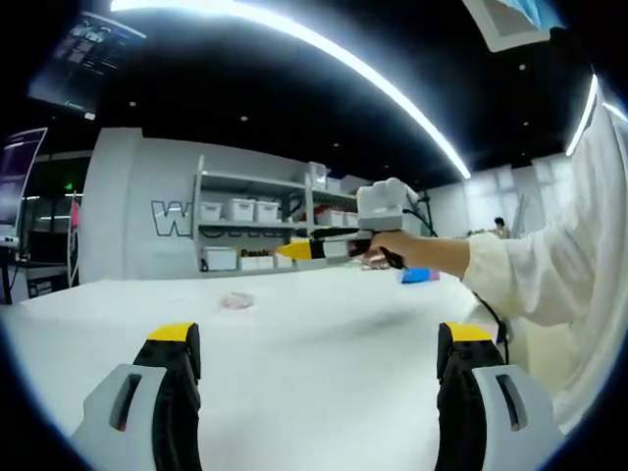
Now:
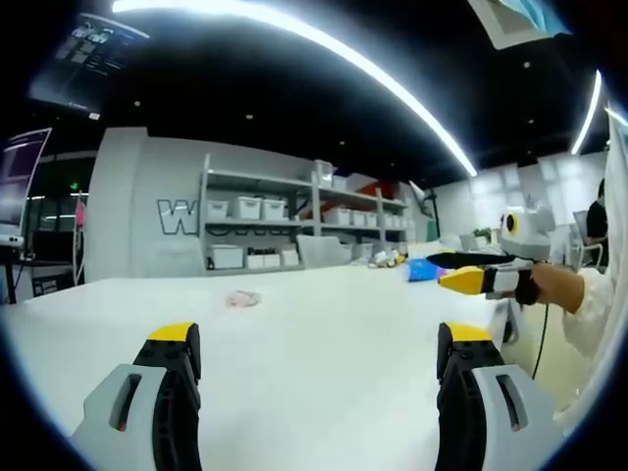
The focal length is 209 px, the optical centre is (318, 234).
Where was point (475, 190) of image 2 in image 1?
[469, 192]
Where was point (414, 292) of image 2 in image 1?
[408, 294]
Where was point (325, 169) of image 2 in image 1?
[319, 171]
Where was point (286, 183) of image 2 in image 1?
[279, 185]
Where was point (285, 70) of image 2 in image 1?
[280, 71]
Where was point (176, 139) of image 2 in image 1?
[170, 140]
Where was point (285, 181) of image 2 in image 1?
[278, 182]
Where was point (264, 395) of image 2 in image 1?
[262, 396]
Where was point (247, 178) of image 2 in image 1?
[241, 179]
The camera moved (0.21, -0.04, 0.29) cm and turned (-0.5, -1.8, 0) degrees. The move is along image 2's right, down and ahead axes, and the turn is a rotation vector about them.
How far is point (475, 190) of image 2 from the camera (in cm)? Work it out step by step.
Same point in image 1: (469, 192)
Lens distortion: too large to triangulate
Depth ≈ 410.8 cm
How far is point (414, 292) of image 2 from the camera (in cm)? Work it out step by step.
Same point in image 1: (408, 294)
Lens distortion: too large to triangulate
Depth ≈ 45.3 cm
